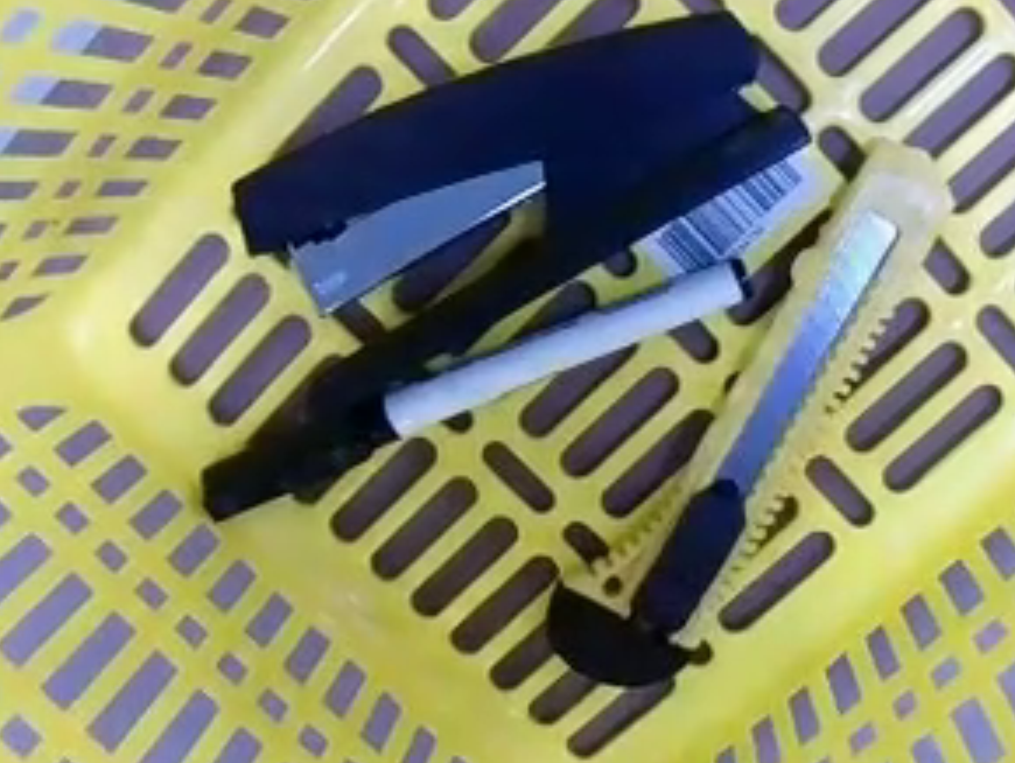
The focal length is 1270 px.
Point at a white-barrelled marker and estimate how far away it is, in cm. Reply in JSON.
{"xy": [561, 344], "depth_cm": 27.2}
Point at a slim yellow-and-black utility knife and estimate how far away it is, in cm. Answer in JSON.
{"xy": [764, 435], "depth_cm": 28.2}
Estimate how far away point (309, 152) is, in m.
0.246
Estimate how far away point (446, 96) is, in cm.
24.0
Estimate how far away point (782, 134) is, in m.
0.243
